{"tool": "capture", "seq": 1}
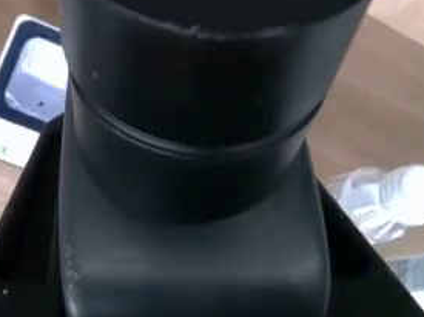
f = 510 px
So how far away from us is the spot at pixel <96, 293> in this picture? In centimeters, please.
7
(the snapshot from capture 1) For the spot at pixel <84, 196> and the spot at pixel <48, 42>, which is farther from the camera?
spot at pixel <48, 42>
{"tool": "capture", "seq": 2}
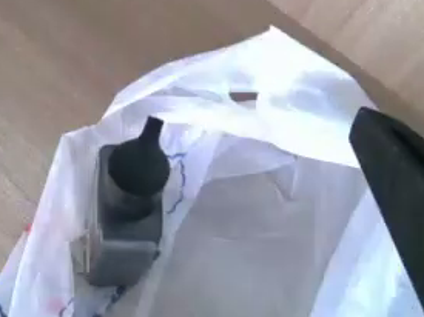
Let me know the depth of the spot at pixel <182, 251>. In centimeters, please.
36
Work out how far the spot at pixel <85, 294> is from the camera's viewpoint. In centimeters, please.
34
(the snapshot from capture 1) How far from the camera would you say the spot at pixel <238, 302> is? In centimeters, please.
7
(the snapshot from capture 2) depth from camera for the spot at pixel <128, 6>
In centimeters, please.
48
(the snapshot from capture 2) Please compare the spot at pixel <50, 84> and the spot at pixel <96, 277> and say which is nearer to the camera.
spot at pixel <96, 277>
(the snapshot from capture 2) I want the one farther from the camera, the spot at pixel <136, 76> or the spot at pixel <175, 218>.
spot at pixel <136, 76>
